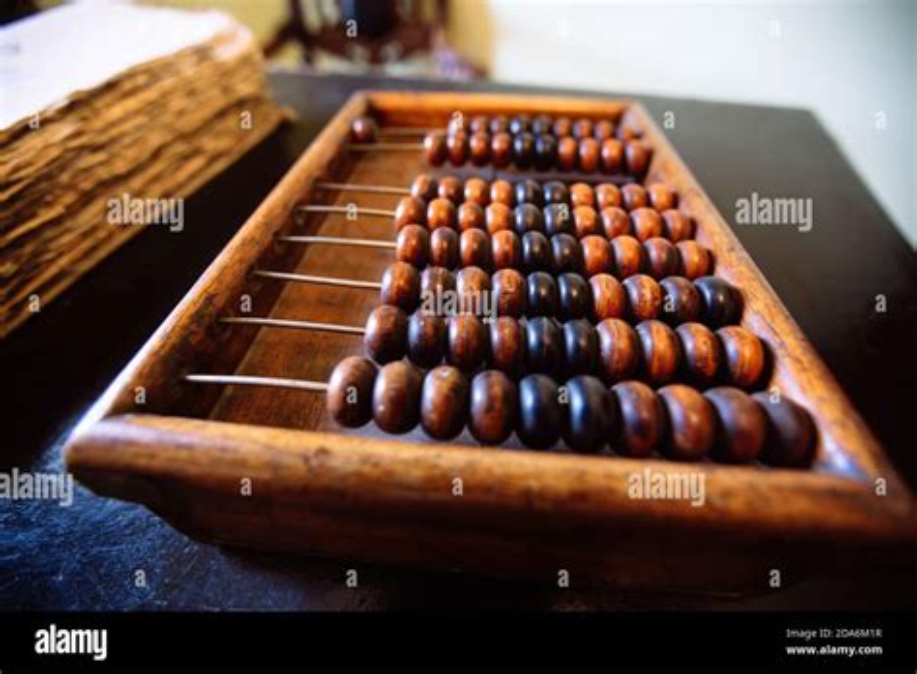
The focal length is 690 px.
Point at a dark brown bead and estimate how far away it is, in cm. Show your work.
Location: (492, 407)
Edges: (490, 444), (494, 370)
Size in pixels = √((494 - 490)² + (444 - 370)²) = 74 px
True size ≈ 2.1 cm
Distance from the camera = focal length × true size / size in pixels = 690 × 2.1 / 74 = 19.6 cm
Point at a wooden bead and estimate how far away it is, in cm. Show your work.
Location: (687, 423)
Edges: (680, 384), (693, 459)
Size in pixels = √((693 - 680)² + (459 - 384)²) = 76 px
True size ≈ 2.2 cm
Distance from the camera = focal length × true size / size in pixels = 690 × 2.2 / 76 = 20.0 cm
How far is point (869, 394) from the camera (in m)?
0.262
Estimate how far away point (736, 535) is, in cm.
16.7
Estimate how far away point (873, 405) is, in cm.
25.7
